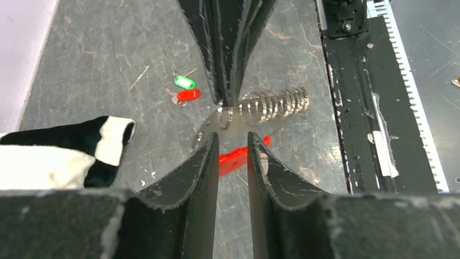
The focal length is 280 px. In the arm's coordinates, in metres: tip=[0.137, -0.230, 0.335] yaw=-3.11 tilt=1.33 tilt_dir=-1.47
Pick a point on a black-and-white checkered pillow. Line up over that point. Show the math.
Black-and-white checkered pillow: pixel (59, 157)
Spot straight below the gripper: (298, 200)
Error right in the picture ≈ -0.357 m
Error up in the picture ≈ 0.068 m
Picture right, in the arm's axes = (cos(yaw), sin(yaw)) = (cos(-3.11), sin(-3.11)) = (-1.000, -0.032)
Picture up, in the arm's axes = (-sin(yaw), cos(yaw)) = (0.032, -1.000)
Move = error right × picture right + error up × picture up = -0.357 × (-1.000, -0.032) + 0.068 × (0.032, -1.000) = (0.359, -0.057) m
Goal = tip + move = (0.137, -0.230) + (0.359, -0.057) = (0.496, -0.287) m
Distance to move = √(0.359² + (-0.057)²) = 0.363 m
Lined up before moving (within 0.02 m)? 0.363 ≥ 0.02, so no
